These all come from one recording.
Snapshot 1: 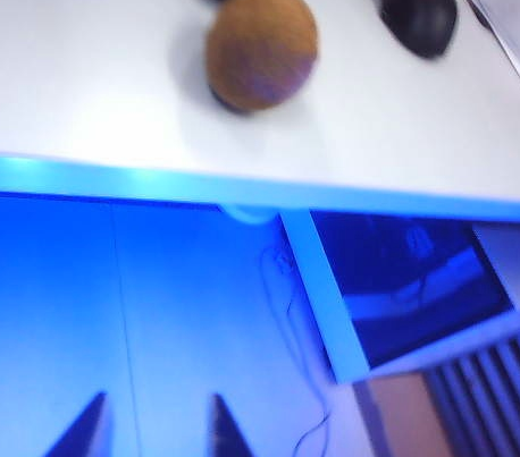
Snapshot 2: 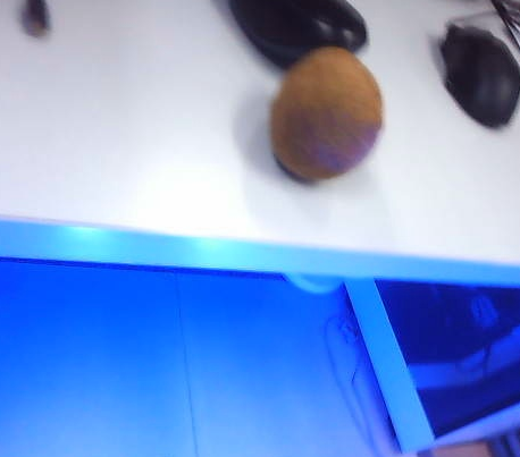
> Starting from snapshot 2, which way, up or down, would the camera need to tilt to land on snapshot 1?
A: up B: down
B
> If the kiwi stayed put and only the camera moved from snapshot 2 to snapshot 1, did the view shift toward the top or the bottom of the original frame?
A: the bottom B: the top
A
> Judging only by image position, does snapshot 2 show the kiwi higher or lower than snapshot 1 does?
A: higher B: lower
B
